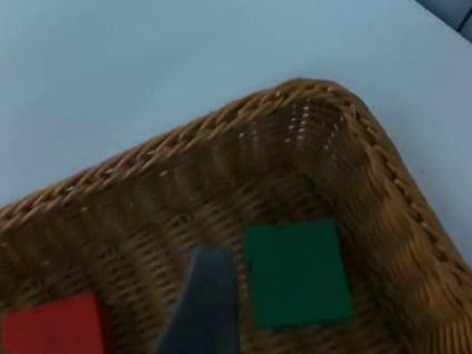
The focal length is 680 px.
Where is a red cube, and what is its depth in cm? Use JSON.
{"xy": [52, 327], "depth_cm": 34.4}
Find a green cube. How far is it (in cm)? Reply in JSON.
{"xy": [296, 272], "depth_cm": 34.7}
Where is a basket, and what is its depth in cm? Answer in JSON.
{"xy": [145, 165], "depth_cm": 37.2}
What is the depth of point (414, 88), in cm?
44.4
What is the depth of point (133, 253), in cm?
40.7
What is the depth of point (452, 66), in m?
0.45
